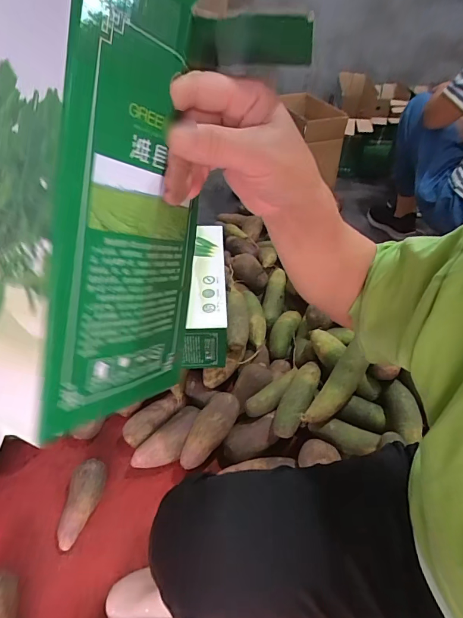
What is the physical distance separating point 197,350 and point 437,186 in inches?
34.09

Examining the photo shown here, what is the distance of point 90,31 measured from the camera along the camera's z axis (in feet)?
0.602

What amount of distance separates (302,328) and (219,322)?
29.2 cm

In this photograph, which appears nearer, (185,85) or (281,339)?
(185,85)

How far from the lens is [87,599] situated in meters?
0.645

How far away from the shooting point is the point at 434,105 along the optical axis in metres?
1.043

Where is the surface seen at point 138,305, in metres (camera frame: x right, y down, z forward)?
(-0.062, -0.003, 0.253)

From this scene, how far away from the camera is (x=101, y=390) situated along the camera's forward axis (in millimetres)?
245

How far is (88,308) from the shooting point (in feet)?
0.723

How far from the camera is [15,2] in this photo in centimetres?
20.6

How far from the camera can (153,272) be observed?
0.256 m

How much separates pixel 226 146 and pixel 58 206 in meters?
0.103

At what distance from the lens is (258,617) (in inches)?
13.05

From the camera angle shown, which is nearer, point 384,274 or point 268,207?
point 268,207

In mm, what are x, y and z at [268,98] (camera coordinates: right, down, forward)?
(23, -131, 236)

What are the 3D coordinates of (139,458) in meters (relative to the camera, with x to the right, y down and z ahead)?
(-0.188, 0.305, 0.776)

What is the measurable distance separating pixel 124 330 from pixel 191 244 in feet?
0.332

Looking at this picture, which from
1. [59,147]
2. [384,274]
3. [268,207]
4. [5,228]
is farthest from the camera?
[384,274]

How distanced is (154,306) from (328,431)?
60.6 cm

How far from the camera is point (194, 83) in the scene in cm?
22.5

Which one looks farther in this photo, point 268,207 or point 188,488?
point 188,488

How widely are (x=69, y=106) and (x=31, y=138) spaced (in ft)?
0.106

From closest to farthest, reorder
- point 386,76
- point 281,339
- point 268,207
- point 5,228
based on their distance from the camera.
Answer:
1. point 5,228
2. point 268,207
3. point 281,339
4. point 386,76
